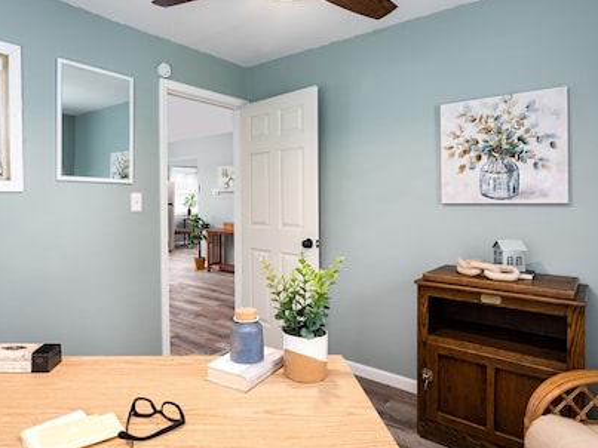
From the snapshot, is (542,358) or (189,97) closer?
(542,358)

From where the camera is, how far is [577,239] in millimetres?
2323

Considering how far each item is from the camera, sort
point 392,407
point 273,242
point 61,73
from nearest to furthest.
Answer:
1. point 61,73
2. point 392,407
3. point 273,242

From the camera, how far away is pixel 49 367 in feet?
3.85

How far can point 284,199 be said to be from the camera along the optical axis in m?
3.09

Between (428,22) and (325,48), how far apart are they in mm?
726

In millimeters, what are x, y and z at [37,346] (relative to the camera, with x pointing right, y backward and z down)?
(-896, -1244, 420)

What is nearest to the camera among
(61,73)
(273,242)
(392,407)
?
(61,73)

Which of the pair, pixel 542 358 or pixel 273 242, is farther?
pixel 273 242

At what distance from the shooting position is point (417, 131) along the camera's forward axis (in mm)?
2699

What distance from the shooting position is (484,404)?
7.25 feet

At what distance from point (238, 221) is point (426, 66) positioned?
6.07ft

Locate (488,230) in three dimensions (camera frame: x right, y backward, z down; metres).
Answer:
(1.08, -2.53, 0.02)

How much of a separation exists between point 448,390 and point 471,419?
0.15 meters

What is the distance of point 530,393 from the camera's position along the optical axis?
210 centimetres

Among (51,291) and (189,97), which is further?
(189,97)

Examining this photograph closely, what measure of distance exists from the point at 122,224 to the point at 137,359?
135cm

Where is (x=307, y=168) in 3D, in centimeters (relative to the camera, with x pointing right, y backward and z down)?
(4, -293, -42)

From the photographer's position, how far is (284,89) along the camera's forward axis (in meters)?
3.22

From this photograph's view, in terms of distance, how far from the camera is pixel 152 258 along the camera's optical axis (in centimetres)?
262

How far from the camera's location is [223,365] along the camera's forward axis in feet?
3.91

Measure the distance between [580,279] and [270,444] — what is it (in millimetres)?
2045

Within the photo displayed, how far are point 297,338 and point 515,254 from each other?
1597 mm
